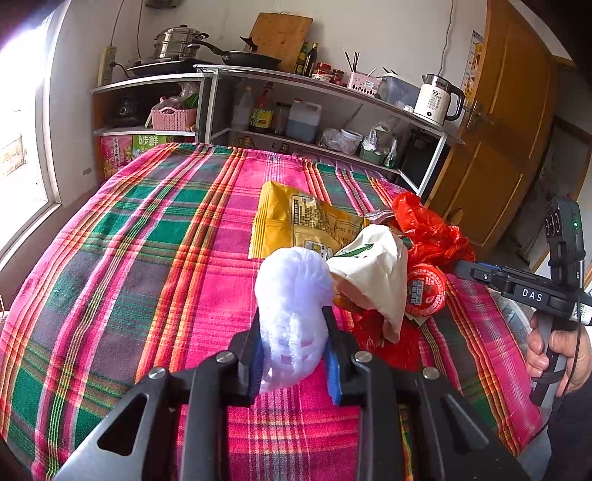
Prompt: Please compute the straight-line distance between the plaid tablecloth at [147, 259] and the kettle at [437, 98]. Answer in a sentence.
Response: In the real scene, the plaid tablecloth at [147, 259] and the kettle at [437, 98] are separated by 1.078 meters, point to point.

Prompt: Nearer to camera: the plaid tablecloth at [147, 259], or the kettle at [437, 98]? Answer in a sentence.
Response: Of the kettle at [437, 98] and the plaid tablecloth at [147, 259], the one nearer the lens is the plaid tablecloth.

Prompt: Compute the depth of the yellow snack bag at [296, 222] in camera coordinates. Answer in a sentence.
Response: The camera depth at the yellow snack bag at [296, 222] is 0.178 meters.

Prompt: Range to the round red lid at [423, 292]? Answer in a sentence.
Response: In this image, the depth of the round red lid at [423, 292] is roughly 0.172 meters.

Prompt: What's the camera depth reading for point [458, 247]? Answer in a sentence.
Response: Point [458, 247] sits 0.188 meters from the camera.

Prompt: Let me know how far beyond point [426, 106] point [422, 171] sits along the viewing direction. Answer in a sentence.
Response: From the viewpoint, point [422, 171] is farther than point [426, 106] by approximately 0.322 meters.

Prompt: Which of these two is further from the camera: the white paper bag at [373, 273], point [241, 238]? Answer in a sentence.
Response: Depth comparison of the white paper bag at [373, 273] and point [241, 238]: the farther is point [241, 238].

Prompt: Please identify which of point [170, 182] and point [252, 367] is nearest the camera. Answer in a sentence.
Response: Looking at point [170, 182] and point [252, 367], what sits nearer the lens is point [252, 367].

